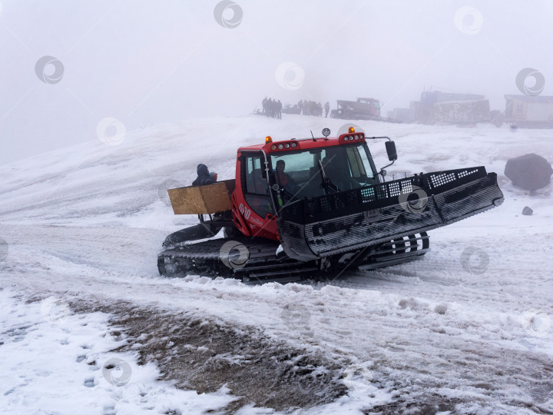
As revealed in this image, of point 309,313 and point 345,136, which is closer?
point 309,313

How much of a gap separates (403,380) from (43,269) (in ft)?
21.2

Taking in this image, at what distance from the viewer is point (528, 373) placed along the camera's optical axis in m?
2.96

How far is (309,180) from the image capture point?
22.4ft

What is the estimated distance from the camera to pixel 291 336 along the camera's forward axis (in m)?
3.71

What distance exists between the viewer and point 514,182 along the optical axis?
49.0 feet

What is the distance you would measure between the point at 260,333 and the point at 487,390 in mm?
1637

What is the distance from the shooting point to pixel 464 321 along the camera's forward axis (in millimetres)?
3884

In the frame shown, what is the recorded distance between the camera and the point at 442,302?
15.0 ft

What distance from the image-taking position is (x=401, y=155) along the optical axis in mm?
19126

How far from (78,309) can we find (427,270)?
4016 mm

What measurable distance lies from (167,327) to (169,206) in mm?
11720

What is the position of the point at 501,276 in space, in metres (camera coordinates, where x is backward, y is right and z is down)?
(-5.70, 2.52, 0.77)

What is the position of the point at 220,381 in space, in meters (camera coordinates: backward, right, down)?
(-3.13, -0.34, 1.07)

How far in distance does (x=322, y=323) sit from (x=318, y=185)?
119 inches

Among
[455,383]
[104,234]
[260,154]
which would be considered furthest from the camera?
[104,234]

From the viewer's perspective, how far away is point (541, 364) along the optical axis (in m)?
3.08

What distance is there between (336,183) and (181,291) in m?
2.57

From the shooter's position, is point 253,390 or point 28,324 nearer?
point 253,390

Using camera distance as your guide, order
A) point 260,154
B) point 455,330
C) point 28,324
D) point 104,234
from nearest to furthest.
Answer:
1. point 455,330
2. point 28,324
3. point 260,154
4. point 104,234

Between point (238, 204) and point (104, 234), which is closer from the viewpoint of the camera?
point (238, 204)

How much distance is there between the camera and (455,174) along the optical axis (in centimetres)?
652

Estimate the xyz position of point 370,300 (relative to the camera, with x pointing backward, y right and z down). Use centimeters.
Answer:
(-459, 85, 84)
